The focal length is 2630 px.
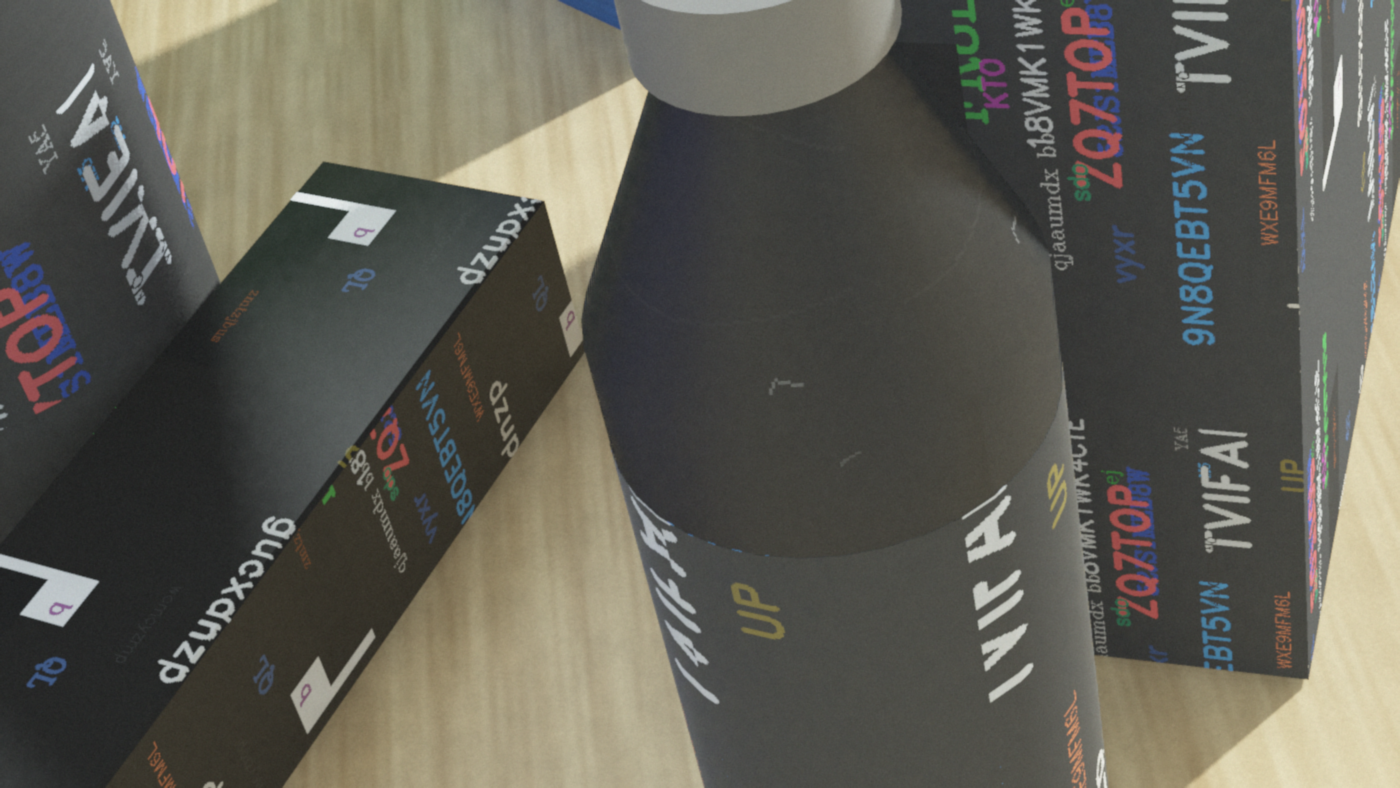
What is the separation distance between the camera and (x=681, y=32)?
268mm

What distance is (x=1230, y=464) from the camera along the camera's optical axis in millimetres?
372

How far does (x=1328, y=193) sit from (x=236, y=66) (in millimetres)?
282

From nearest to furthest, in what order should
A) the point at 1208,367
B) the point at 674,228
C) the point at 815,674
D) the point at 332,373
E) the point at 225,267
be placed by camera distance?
1. the point at 674,228
2. the point at 815,674
3. the point at 1208,367
4. the point at 332,373
5. the point at 225,267

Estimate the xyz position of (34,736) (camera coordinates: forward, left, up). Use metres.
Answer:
(0.386, 0.098, -0.050)

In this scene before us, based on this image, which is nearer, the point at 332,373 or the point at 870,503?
the point at 870,503

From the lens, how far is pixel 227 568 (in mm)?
405

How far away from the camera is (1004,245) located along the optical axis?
29.5cm

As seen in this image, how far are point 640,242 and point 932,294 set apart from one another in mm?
33

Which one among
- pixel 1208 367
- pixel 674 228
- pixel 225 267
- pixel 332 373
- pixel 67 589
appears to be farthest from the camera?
pixel 225 267

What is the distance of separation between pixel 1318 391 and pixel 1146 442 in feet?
0.09

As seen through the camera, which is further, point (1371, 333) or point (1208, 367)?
point (1371, 333)

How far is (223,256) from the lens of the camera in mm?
525

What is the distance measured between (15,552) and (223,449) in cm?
3.6

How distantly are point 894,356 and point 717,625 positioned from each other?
48 millimetres

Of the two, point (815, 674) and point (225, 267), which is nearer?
point (815, 674)

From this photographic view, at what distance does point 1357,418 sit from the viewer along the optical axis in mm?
438

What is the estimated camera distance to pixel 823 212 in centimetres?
28.0

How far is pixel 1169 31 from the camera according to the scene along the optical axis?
323 mm

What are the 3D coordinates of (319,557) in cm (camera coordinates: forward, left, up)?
(41.6, 6.0, -2.6)

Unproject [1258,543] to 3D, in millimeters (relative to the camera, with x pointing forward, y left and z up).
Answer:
(382, -81, -22)

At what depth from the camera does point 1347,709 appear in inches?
15.55

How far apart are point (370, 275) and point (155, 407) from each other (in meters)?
0.04
